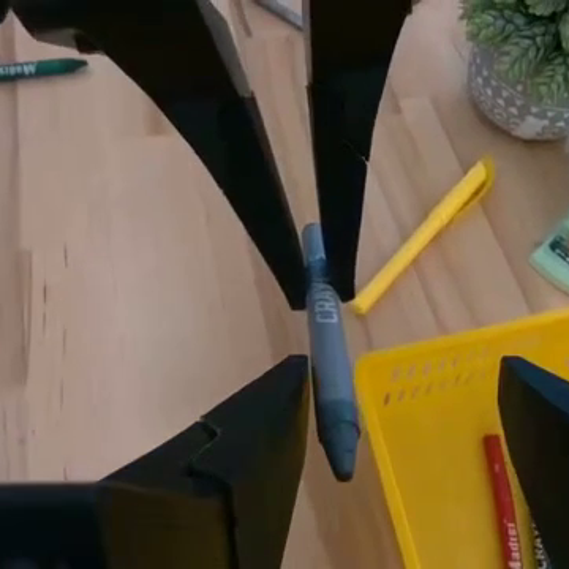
**Question:** Where, right or left, would the red crayon seen at <508, 547> be in a top-bottom flipped copy of the picture?
**Answer:** right

**Question:** Viewed from the camera, which direction does the red crayon seen at <508, 547> move if it trades places with the grey crayon seen at <339, 432>: left or right?
**Answer:** left

